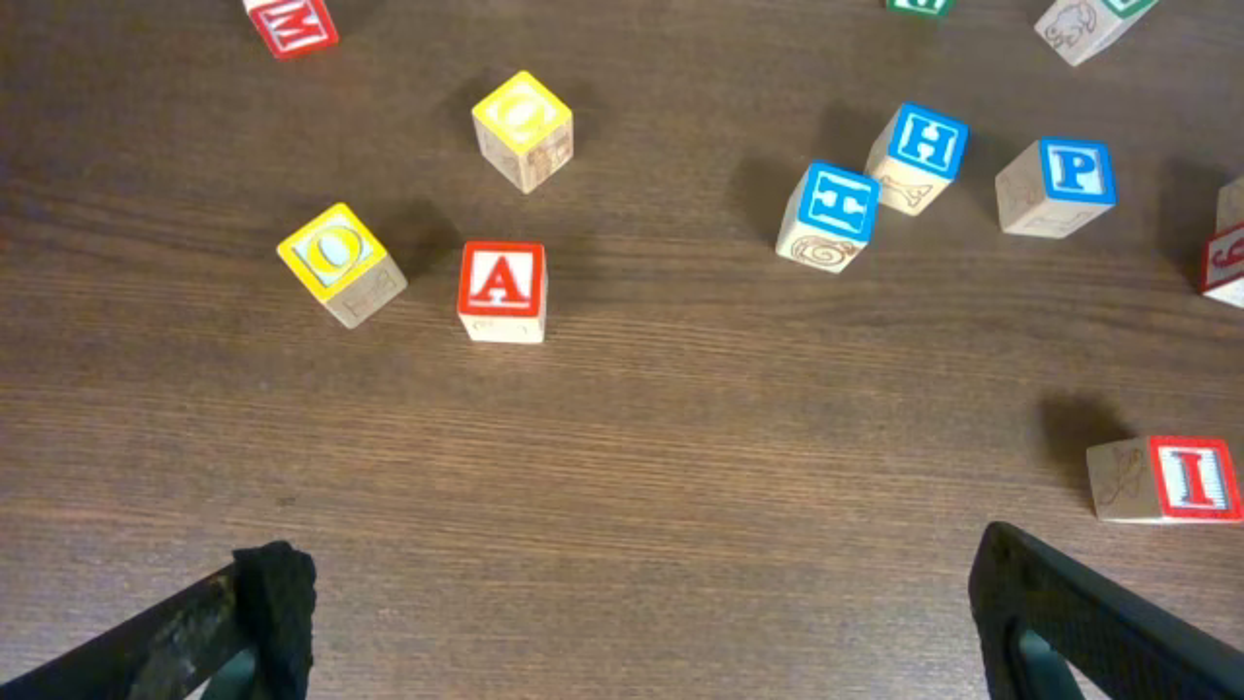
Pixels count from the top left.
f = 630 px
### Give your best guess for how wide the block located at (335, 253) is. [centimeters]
Close to 4.0 cm.

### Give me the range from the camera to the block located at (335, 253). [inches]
9.3 in, roughly.

